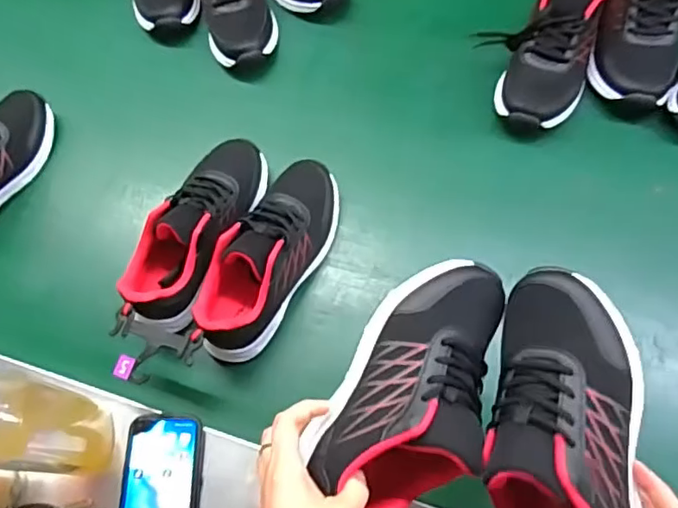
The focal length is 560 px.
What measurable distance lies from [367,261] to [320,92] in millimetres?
265

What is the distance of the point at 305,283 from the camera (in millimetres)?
673

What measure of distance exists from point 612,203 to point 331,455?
47.7 centimetres

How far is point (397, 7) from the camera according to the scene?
2.707 feet

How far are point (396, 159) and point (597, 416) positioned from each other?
423 mm

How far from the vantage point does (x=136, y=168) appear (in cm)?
74.4

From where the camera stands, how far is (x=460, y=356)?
1.479ft

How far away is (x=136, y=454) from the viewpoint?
0.567 meters

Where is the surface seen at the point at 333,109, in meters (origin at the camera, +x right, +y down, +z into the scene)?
(-0.009, -0.197, 0.781)

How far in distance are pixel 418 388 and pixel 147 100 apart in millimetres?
575

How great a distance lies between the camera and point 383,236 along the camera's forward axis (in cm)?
69.4

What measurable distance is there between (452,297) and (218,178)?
33.1 centimetres

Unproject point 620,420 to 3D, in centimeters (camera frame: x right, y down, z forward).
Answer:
(20.0, 12.0, 41.0)

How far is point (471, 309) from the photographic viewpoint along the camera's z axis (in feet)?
1.550

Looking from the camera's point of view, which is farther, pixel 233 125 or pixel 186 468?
pixel 233 125

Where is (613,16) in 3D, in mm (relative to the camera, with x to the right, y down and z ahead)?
(342, -296, 738)

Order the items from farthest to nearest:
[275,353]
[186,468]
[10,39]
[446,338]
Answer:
[10,39] > [275,353] > [186,468] > [446,338]

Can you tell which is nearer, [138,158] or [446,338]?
[446,338]

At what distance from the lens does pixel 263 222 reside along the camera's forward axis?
0.618 metres

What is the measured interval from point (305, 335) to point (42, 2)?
654 millimetres

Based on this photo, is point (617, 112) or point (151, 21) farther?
point (151, 21)

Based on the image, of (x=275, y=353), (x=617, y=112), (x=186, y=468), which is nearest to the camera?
(x=186, y=468)

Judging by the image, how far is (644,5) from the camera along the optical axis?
709mm
